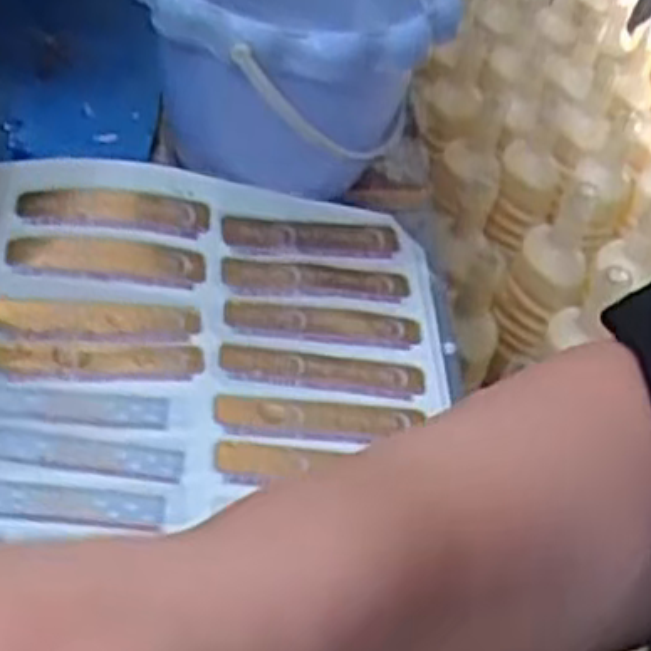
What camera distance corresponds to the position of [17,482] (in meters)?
0.44

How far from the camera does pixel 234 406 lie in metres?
0.48

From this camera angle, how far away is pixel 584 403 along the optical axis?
319mm

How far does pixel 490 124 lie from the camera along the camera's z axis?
1.34 m

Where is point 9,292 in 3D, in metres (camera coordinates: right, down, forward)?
(-0.141, -0.014, 0.504)

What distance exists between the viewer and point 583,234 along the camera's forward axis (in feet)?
4.18

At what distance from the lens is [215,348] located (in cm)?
51.1

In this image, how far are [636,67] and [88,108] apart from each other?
1.09m

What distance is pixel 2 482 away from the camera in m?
0.44

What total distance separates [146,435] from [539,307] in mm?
843

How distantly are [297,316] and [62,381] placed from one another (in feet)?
0.38

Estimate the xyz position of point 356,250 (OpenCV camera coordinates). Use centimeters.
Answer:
(1.5, -3.7, 57.6)

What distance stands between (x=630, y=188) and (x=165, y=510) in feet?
3.33

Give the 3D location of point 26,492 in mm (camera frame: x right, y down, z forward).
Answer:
(-117, 65, 437)

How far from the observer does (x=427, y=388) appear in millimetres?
517

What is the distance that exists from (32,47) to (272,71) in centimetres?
21.2

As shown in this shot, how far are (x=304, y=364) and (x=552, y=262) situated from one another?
81.2 centimetres

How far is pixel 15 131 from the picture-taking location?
1.970ft
